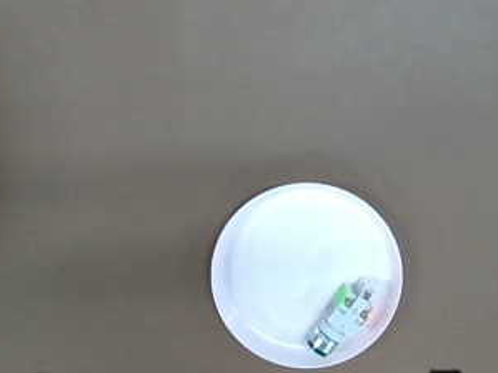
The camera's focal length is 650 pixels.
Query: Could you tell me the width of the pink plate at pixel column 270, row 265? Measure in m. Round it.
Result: approx. 0.19 m
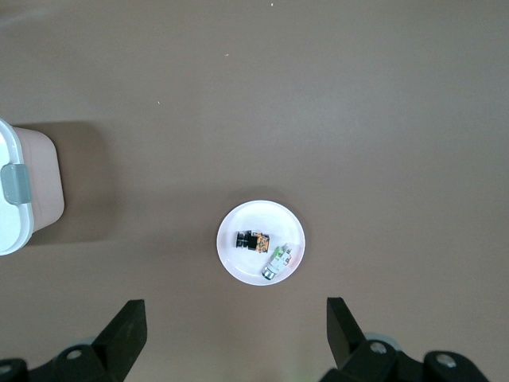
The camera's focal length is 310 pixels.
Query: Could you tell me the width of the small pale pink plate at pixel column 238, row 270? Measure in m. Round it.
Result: approx. 0.19 m
